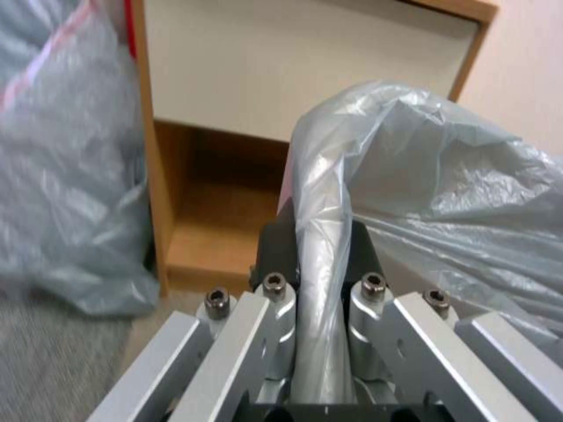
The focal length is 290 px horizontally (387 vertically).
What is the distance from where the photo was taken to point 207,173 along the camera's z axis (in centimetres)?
63.8

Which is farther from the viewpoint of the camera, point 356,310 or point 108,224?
point 108,224

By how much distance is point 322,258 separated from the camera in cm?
9.7

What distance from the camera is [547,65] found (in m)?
0.640

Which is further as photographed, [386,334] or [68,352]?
[68,352]

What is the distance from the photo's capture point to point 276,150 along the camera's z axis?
0.721 meters

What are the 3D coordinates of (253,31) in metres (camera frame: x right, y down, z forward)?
(-0.030, -0.142, 0.305)

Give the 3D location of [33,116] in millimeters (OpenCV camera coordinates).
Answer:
(-350, -99, 400)

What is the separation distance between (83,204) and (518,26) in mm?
876

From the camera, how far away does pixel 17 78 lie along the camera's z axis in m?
0.410

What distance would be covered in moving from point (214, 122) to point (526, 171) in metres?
0.304

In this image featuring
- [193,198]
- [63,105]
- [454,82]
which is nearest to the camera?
[454,82]

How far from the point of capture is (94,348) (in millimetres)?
441

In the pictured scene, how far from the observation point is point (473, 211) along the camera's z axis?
161 millimetres

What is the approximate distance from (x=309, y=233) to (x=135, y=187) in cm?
40.9

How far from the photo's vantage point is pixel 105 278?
1.420 ft

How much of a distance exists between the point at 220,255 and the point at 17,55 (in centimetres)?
50.7

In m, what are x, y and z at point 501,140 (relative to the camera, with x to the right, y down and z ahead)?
(0.113, -0.027, 0.146)

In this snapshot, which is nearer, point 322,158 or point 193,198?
point 322,158

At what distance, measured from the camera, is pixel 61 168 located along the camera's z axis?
40.4 cm

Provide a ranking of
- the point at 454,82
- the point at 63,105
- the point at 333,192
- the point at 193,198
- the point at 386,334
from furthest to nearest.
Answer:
the point at 193,198, the point at 63,105, the point at 454,82, the point at 333,192, the point at 386,334

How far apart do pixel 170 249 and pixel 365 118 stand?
1.454 ft

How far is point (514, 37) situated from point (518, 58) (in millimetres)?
38
